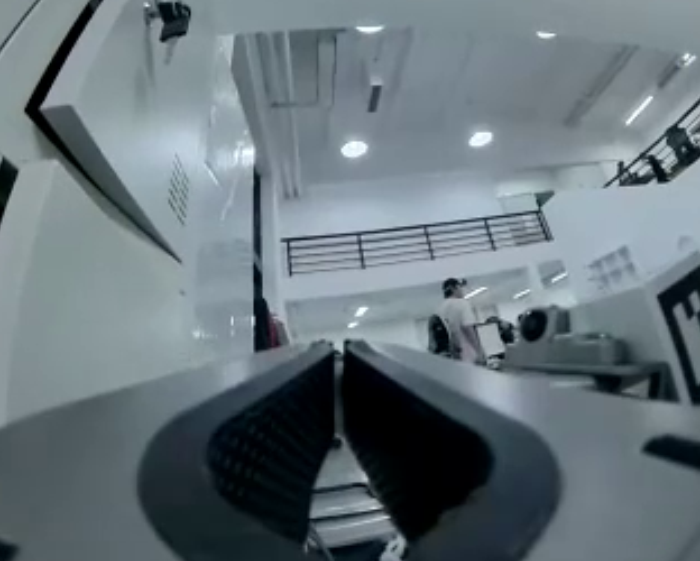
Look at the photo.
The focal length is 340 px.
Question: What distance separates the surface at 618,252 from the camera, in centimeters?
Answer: 494.2 cm

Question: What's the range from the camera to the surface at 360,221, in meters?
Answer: 6.042 m

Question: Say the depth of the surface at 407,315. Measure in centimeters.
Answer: 606.3 cm

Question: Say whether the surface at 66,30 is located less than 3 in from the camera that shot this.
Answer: nope

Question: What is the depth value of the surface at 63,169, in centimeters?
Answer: 14.5 cm

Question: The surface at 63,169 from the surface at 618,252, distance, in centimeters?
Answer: 669.5 cm

